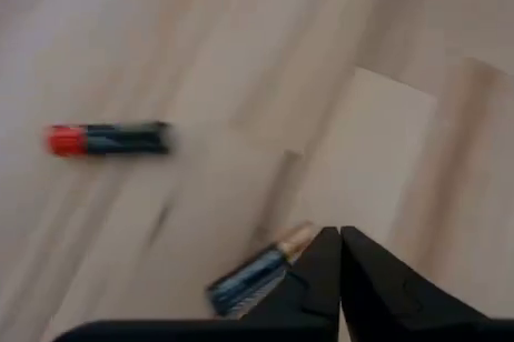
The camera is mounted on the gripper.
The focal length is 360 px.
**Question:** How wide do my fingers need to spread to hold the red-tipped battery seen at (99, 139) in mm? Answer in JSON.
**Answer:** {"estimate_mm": 13}

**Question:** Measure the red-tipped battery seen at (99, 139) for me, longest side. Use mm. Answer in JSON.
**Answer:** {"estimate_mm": 53}

